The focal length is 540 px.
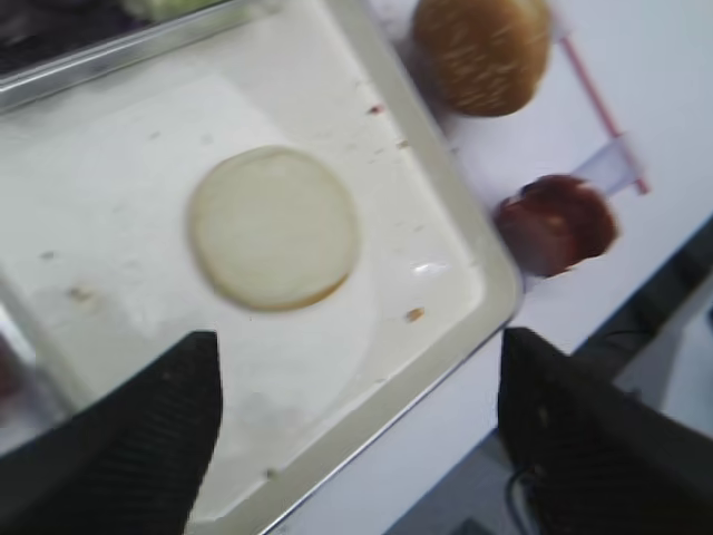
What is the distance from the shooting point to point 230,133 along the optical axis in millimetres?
301

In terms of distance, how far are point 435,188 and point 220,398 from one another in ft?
0.853

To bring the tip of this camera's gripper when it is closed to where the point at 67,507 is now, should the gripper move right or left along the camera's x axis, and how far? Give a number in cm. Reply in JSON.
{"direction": "left", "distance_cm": 3.2}

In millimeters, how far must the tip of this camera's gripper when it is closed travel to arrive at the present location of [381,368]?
210

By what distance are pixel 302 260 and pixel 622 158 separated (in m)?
0.287

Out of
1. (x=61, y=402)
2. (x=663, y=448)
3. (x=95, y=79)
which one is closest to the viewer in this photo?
(x=663, y=448)

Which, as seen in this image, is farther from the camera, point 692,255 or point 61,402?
point 692,255

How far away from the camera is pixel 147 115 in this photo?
0.282 meters

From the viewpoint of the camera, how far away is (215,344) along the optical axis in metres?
0.115

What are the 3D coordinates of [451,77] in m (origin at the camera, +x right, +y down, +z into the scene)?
(0.055, -0.096, 0.319)

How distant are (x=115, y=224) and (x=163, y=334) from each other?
0.059m

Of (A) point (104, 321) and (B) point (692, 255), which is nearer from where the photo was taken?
(A) point (104, 321)

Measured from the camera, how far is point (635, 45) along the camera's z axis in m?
0.471

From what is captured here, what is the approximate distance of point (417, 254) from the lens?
0.346m

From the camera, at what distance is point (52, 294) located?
0.255 metres

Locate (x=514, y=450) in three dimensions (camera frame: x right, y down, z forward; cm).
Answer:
(3.2, 4.2, 11.1)

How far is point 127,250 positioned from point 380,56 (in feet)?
0.606

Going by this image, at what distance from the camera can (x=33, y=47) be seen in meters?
0.228

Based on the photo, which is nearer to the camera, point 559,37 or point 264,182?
point 264,182

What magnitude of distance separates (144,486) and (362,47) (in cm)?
30.3

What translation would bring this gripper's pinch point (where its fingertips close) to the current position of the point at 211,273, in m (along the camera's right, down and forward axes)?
(-0.078, -0.011, 0.166)

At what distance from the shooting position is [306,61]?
0.327m

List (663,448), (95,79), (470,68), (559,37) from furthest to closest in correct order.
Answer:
(559,37) → (470,68) → (95,79) → (663,448)

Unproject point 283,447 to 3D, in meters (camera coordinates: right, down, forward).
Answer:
(-0.040, 0.110, 0.294)

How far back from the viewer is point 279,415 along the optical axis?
0.967ft

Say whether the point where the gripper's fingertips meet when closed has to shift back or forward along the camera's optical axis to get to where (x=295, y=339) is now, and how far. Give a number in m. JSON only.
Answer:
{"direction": "forward", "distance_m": 0.182}
